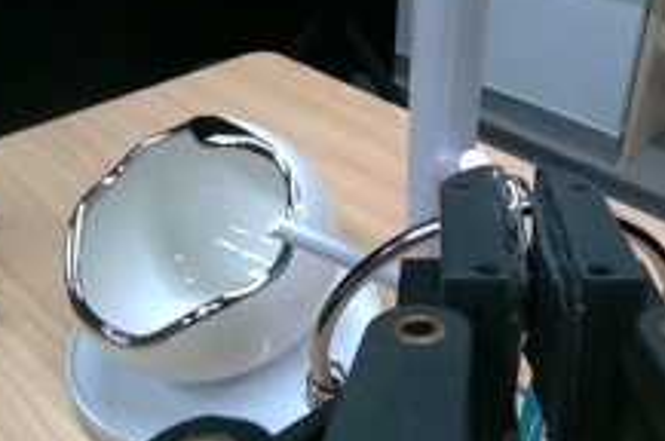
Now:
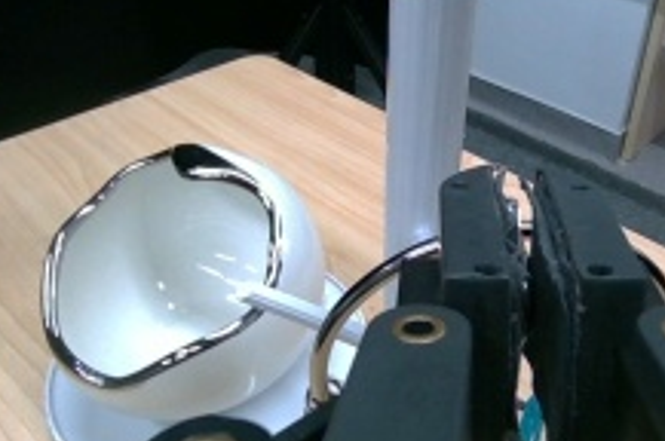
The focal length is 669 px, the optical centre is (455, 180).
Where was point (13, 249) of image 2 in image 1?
[29, 233]
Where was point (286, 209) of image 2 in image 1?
[301, 176]
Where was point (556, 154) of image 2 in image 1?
[555, 157]
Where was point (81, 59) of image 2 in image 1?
[83, 67]
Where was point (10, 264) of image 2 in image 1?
[26, 247]
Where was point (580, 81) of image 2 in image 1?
[577, 84]
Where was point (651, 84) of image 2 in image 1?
[647, 85]
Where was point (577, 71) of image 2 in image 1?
[574, 75]
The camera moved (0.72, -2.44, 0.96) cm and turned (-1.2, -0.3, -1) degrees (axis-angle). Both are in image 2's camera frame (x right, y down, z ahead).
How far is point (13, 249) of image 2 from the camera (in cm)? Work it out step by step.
In image 1: (29, 233)
Lens distortion: small
Without the rotation = (29, 233) rotated by (1.2, 0.3, 1) degrees = (34, 211)
Parallax in y = 211 − 249 = -38 px
Pixels from centre = 211 − 180 = 31 px
Depth = (focal length × move down − pixels from centre × move ahead) ÷ parallax = (669 × (-2.44) − 31 × 0.96) ÷ (-38) = (-1632.36 − 29.76) ÷ (-38) = -1662.12 ÷ (-38) = 43.7 cm
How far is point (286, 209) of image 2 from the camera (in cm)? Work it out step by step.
In image 1: (301, 176)
Lens distortion: small
Without the rotation = (301, 176) rotated by (1.2, 0.3, 1) degrees = (305, 159)
Parallax in y = 159 − 209 = -50 px
Pixels from centre = 159 − 180 = -21 px
Depth = (focal length × move down − pixels from centre × move ahead) ÷ parallax = (669 × (-2.44) − (-21) × 0.96) ÷ (-50) = (-1632.36 − (-20.16)) ÷ (-50) = -1612.2 ÷ (-50) = 32.2 cm
